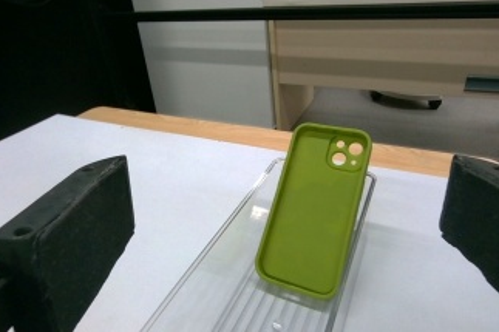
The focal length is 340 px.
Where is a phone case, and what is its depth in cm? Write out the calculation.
Pixel: (311, 221)
Opposite edges: (293, 289), (336, 126)
Span in pixels = √((336 - 293)² + (289 - 126)²) = 169 px
Real span ≈ 15.1 cm
Distance from the camera = focal length × real span / span in pixels = 340 × 15.1 / 169 = 30.4 cm
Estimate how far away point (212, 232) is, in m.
0.361
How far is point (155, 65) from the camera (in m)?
1.845
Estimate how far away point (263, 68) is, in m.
1.584
